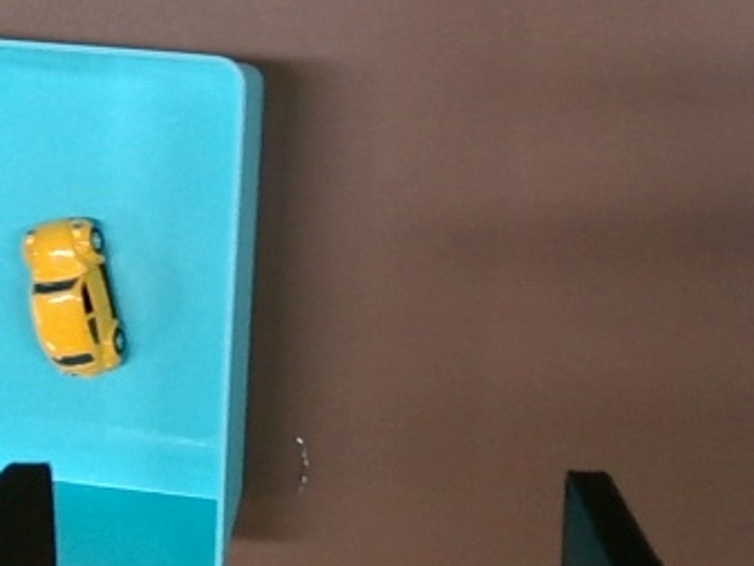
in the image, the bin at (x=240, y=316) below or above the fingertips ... Above
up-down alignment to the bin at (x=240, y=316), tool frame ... Down by 46 millimeters
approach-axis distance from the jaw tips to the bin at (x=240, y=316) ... 366 millimeters
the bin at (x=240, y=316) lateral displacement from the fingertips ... Left by 67 millimeters
